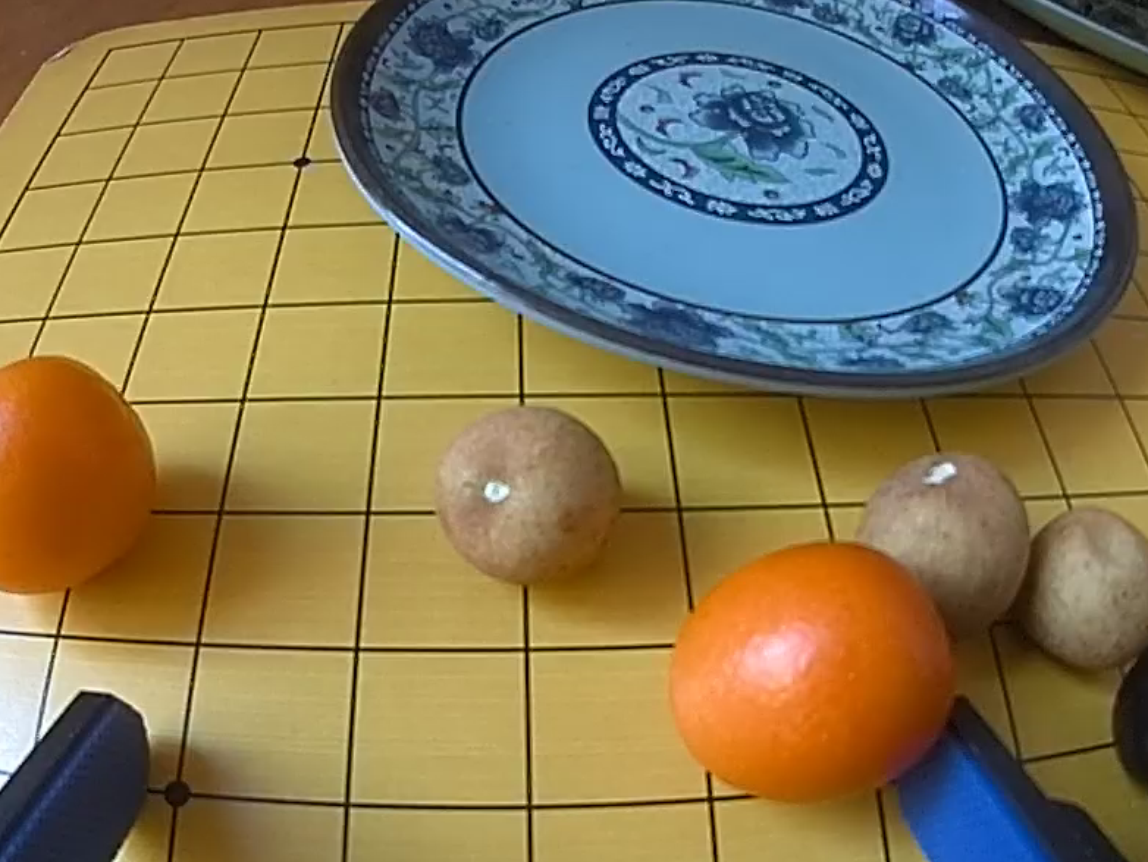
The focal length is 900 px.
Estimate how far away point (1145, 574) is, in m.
0.102
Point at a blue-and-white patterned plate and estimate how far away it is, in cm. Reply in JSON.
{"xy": [742, 157], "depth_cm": 17.8}
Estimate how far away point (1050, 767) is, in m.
0.106
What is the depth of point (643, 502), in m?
0.134
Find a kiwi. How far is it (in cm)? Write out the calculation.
Position in the image: (529, 488)
Edges: (436, 495), (621, 495)
Apparent size = 621 - 436 = 185 px
Physical size ≈ 2.4 cm
Depth = focal length × physical size / apparent size = 900 × 2.4 / 185 = 11.7 cm
